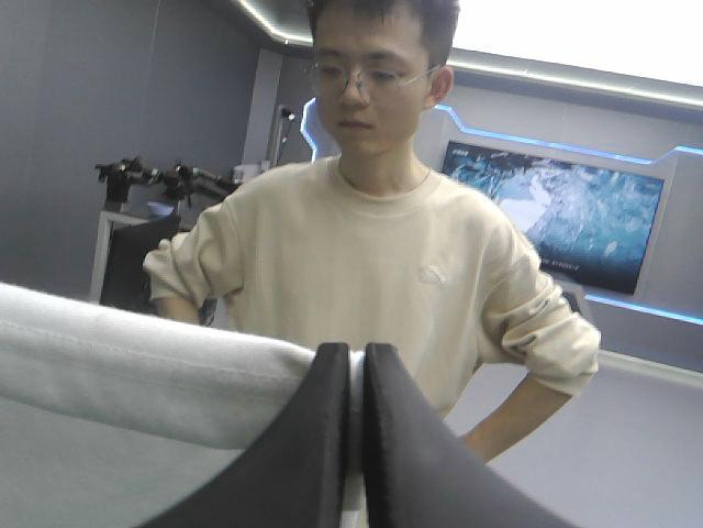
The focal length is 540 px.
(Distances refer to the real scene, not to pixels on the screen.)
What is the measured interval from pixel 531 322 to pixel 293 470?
0.767m

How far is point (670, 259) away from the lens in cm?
497.9

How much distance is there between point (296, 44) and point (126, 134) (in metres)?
2.400

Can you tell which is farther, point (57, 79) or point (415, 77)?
point (57, 79)

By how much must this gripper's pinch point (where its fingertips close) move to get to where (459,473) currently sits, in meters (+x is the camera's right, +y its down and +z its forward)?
(0.013, -0.001, -0.051)

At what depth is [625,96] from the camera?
4942mm

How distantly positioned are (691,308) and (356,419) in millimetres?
5695

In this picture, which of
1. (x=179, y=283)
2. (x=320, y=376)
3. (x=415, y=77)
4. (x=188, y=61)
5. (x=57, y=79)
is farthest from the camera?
(x=188, y=61)

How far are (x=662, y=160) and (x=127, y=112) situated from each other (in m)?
4.641

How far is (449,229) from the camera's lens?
2.656ft

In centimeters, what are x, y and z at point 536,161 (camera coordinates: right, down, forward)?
(182.1, -75.4, 531.7)

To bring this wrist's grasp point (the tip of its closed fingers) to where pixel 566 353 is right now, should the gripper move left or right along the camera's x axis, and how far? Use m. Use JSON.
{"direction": "right", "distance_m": 0.299}

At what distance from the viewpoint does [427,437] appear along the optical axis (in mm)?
81

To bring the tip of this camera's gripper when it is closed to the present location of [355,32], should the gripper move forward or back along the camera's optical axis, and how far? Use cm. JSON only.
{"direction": "forward", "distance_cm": 58.3}

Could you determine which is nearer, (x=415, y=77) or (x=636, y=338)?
(x=415, y=77)

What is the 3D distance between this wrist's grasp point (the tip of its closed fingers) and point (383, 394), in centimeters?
2.9

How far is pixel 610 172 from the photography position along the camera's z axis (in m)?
5.190

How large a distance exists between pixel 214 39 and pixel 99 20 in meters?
1.537

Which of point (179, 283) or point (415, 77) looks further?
point (179, 283)

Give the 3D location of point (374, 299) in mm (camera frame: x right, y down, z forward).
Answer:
(36, 91, 807)

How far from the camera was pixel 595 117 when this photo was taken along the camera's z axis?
5202 millimetres

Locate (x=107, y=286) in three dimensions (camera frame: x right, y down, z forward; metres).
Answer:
(-0.844, 0.167, 1.901)

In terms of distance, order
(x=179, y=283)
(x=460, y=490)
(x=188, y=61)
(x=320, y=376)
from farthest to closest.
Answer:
1. (x=188, y=61)
2. (x=179, y=283)
3. (x=320, y=376)
4. (x=460, y=490)

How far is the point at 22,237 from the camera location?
3.217 m

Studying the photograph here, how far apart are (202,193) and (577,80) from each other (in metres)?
3.684

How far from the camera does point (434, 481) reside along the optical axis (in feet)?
0.228

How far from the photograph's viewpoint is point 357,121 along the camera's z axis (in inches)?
29.48
